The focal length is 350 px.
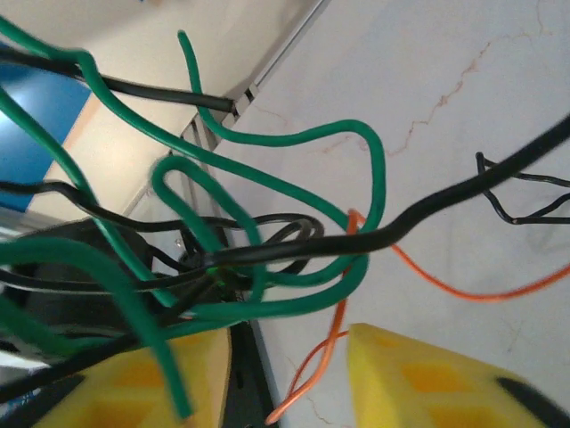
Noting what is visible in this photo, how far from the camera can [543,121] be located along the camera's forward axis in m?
0.168

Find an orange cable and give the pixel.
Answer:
(321,368)

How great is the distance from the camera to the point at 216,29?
0.429 metres

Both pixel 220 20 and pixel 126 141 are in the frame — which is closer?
pixel 220 20

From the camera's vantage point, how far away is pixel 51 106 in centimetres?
42.5

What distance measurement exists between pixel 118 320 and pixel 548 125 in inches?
9.39

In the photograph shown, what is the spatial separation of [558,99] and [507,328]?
0.366ft

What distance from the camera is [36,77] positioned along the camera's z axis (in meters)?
0.399

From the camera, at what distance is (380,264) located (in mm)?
205

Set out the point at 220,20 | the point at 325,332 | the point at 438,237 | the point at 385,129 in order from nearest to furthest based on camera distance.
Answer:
1. the point at 438,237
2. the point at 325,332
3. the point at 385,129
4. the point at 220,20

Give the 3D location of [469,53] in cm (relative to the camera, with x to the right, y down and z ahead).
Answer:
(11.3, -9.7, 21.1)

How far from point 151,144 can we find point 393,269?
1.379 feet

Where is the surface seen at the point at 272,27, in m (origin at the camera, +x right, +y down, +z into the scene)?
(-0.014, -0.241, 0.448)

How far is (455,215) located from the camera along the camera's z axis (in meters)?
0.183

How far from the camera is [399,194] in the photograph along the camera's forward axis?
21.2 centimetres

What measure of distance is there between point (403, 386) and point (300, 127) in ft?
0.885

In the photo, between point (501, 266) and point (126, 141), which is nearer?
point (501, 266)

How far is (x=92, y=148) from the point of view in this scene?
481mm
